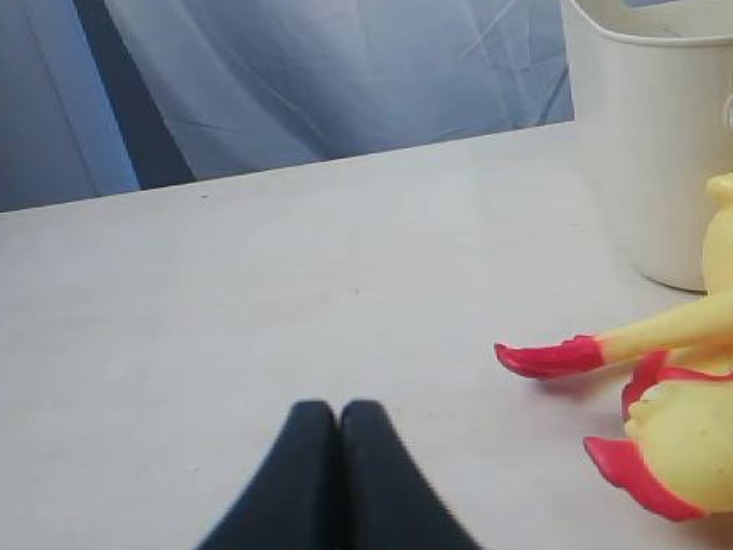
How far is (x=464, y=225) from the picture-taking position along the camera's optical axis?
0.57 metres

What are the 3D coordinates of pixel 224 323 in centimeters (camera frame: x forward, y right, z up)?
(51.5, -8.8, -3.0)

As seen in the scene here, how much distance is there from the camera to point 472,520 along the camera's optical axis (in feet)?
1.16

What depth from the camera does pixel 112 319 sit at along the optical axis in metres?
0.54

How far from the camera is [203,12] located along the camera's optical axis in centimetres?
87.2

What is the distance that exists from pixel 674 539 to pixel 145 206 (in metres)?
0.49

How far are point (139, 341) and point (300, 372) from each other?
119 mm

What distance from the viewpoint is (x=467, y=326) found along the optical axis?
46.9 centimetres

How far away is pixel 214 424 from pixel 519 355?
6.55 inches

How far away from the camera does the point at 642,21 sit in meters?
0.60

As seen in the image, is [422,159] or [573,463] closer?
[573,463]

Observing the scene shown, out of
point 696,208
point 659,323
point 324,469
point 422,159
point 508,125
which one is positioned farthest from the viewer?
point 508,125

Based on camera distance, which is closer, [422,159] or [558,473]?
[558,473]

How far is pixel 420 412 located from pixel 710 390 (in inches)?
5.60

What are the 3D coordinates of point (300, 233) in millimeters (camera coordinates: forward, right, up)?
(597, -48, 30)

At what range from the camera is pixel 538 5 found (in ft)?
2.55

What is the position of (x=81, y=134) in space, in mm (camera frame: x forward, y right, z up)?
(1024, -358, 177)

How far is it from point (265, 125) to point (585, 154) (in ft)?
1.63

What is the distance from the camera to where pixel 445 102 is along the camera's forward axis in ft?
2.79

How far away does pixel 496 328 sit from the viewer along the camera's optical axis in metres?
0.46

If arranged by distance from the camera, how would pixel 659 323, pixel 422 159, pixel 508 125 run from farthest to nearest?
pixel 508 125
pixel 422 159
pixel 659 323

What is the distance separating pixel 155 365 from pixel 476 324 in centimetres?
18.9
